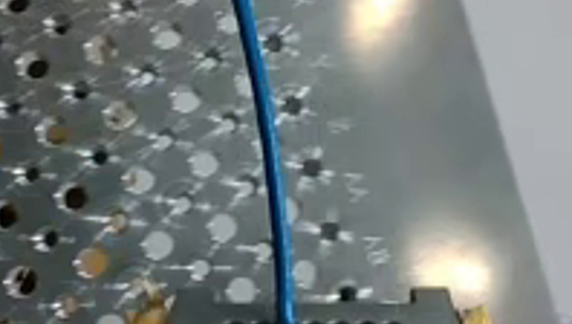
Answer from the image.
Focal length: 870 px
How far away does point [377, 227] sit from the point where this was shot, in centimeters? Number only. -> 26.3
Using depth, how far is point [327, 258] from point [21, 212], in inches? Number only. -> 3.6
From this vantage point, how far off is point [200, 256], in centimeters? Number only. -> 25.6
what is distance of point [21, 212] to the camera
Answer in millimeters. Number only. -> 251
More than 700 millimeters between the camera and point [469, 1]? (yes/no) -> No
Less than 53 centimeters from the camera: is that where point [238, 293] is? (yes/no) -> Yes
